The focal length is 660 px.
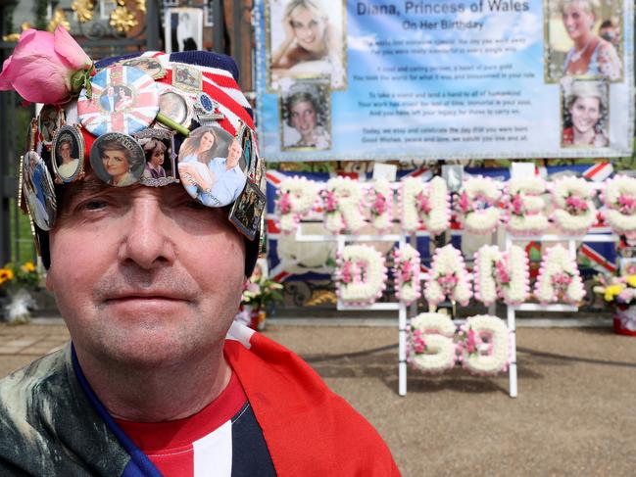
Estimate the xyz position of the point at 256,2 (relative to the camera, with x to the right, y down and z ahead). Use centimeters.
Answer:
(-64, -245, 686)

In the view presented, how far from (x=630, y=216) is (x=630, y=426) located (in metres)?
1.69

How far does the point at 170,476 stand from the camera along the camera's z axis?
1.31m

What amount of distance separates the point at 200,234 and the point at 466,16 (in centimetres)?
622

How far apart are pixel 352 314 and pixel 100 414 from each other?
663cm

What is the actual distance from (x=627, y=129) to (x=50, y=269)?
6799 mm

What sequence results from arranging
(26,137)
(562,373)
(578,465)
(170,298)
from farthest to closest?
1. (562,373)
2. (578,465)
3. (26,137)
4. (170,298)

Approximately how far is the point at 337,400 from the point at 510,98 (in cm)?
587

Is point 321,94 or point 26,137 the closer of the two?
point 26,137

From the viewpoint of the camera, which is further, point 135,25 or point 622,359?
point 135,25

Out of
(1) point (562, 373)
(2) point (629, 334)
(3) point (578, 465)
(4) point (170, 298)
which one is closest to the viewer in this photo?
(4) point (170, 298)

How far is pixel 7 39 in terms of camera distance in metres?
7.55

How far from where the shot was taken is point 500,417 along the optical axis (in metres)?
4.51

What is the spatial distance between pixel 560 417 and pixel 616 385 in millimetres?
1001

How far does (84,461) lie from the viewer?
1260 millimetres

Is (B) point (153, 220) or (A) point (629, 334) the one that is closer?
(B) point (153, 220)

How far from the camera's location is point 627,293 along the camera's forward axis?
6.69 metres

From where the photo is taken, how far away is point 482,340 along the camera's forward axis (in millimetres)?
5130

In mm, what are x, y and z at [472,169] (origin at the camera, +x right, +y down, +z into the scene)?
(1767, -783, 7540)

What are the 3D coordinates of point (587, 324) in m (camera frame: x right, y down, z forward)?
(3.03, 0.97, 7.44)

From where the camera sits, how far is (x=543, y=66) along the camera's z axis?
6.82 metres

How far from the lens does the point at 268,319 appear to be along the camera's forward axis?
765 cm

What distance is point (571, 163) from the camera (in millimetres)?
7537
